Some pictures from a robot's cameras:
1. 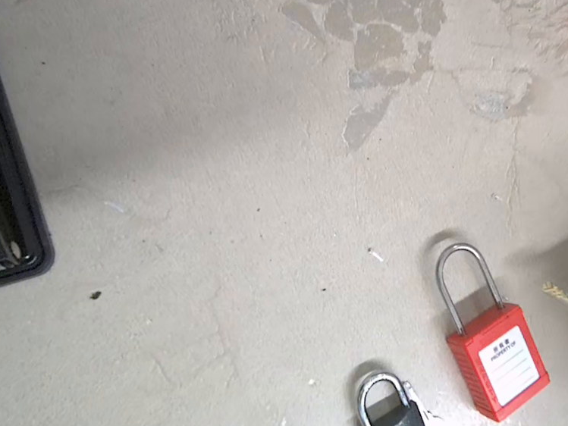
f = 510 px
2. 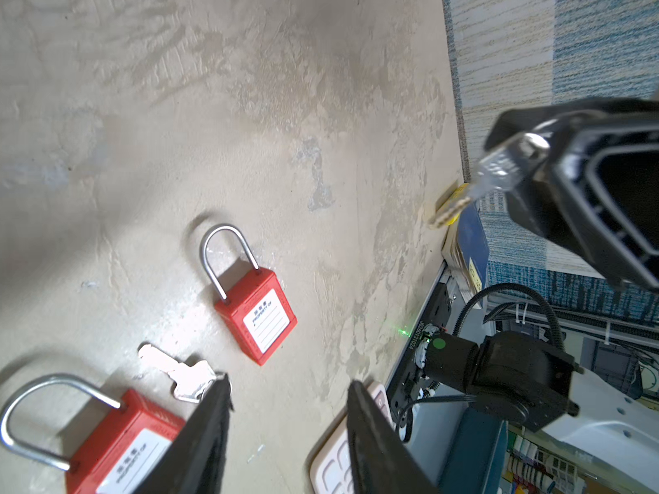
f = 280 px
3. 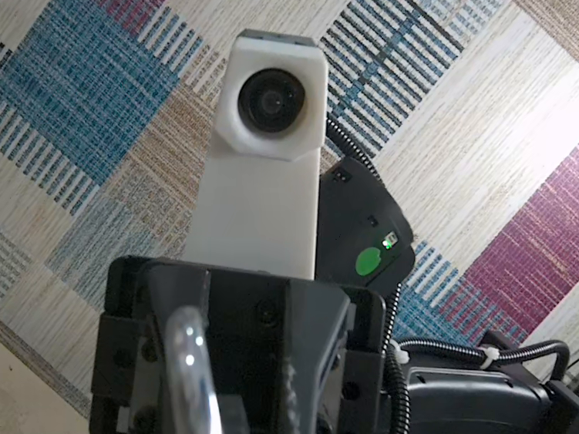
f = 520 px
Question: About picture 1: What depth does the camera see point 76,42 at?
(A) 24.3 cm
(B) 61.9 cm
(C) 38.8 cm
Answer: (A) 24.3 cm

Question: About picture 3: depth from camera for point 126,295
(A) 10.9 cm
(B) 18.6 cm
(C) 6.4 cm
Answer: (B) 18.6 cm

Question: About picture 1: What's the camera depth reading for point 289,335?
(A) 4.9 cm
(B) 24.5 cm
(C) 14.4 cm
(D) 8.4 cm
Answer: (B) 24.5 cm

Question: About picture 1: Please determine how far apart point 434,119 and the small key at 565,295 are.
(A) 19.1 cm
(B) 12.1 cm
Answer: (B) 12.1 cm

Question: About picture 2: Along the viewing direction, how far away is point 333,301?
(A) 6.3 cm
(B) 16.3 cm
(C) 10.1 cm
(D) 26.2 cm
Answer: (D) 26.2 cm

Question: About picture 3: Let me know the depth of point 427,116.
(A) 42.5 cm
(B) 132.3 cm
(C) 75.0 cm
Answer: (C) 75.0 cm

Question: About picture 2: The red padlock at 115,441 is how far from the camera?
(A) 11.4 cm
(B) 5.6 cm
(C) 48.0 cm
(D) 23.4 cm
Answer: (A) 11.4 cm

